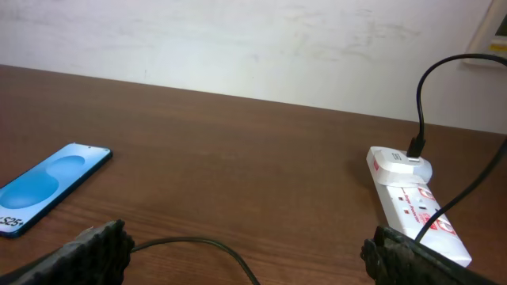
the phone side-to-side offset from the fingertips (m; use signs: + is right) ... -0.26
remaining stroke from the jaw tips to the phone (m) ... 0.18
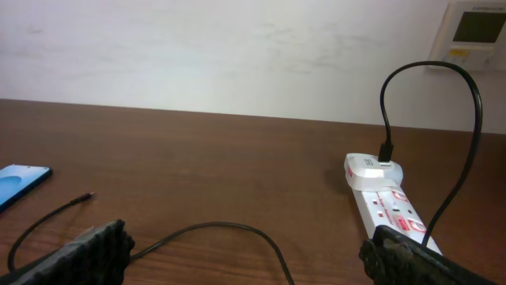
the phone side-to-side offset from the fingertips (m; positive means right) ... -0.34
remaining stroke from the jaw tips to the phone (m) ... 0.25
